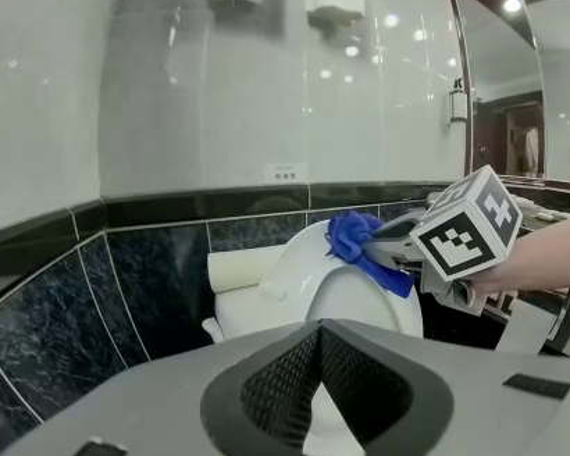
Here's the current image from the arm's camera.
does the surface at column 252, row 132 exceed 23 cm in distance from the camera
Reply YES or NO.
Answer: YES
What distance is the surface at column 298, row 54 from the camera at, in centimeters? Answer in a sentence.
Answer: The distance between the lens and the surface at column 298, row 54 is 40.1 cm.
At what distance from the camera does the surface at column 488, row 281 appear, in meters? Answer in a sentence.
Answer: The depth of the surface at column 488, row 281 is 0.152 m.
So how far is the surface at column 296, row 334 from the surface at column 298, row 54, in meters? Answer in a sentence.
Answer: A straight line from the surface at column 296, row 334 to the surface at column 298, row 54 would be 0.548 m long.
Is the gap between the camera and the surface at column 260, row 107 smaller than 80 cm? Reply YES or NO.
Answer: YES
